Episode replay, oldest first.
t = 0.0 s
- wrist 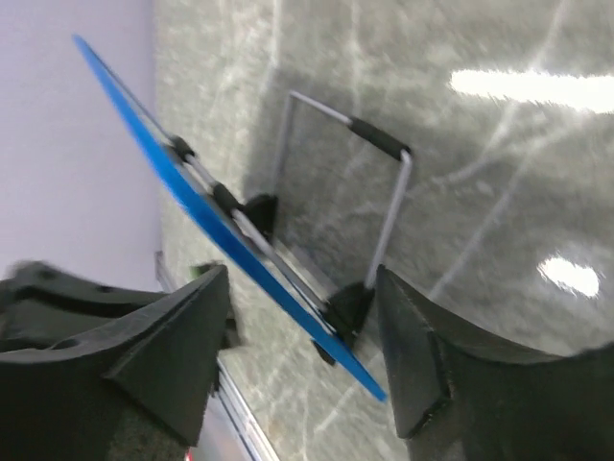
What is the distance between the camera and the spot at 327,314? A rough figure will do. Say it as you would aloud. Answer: eleven inches
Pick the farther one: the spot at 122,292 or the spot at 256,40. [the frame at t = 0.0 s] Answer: the spot at 256,40
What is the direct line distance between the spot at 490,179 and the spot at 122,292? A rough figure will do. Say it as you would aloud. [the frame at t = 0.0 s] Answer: nine inches
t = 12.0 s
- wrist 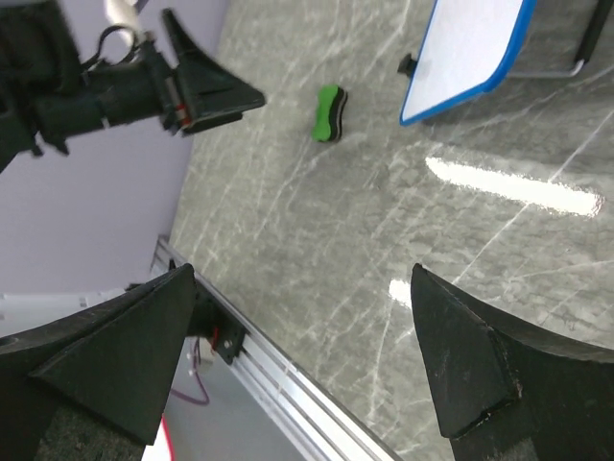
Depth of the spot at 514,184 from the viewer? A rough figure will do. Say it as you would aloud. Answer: thirteen inches
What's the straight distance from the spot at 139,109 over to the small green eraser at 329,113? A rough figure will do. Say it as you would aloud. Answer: nine inches
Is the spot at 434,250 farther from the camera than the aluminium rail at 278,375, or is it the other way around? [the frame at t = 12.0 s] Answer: the aluminium rail at 278,375
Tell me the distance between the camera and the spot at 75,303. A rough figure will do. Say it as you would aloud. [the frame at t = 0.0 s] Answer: nine inches
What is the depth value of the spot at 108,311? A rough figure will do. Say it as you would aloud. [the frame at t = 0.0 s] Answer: nine inches
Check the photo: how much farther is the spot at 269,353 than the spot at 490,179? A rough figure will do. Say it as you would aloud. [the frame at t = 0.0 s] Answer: ten inches
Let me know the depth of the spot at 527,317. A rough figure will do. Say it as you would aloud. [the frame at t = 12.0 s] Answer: twelve inches
